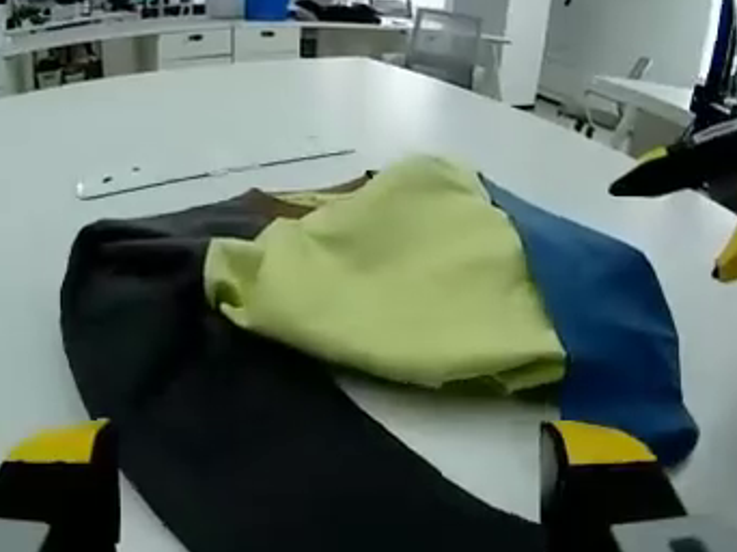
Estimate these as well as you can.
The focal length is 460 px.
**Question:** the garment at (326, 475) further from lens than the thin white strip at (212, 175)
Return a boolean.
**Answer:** false

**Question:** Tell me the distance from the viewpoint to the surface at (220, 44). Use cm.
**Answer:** 204.1cm

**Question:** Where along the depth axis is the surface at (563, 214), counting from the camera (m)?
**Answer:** 0.410m

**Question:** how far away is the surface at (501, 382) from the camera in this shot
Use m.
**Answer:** 0.214m

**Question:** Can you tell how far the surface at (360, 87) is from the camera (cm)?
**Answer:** 75.3cm

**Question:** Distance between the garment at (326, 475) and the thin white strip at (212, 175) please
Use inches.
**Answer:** 12.3in

